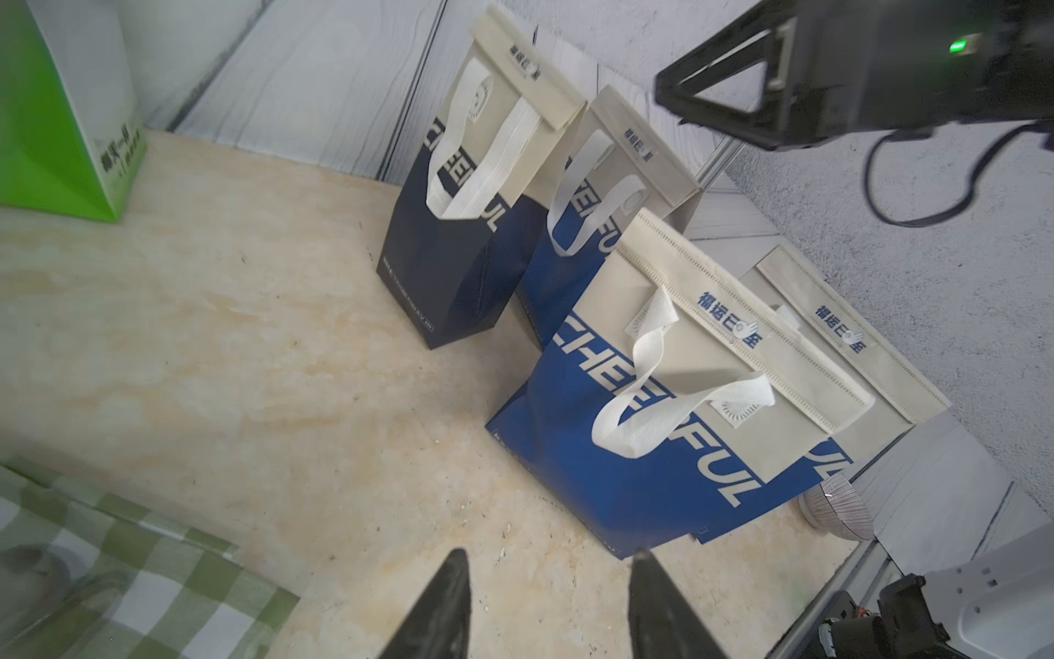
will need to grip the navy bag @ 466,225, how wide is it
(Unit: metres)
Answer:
0.126 metres.
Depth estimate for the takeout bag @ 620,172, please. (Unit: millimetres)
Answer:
406 millimetres.
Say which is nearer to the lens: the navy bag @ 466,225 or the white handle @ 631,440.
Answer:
The white handle.
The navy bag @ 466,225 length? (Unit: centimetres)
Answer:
25.1 centimetres.
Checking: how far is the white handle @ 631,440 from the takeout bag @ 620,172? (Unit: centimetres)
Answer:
28.3 centimetres.
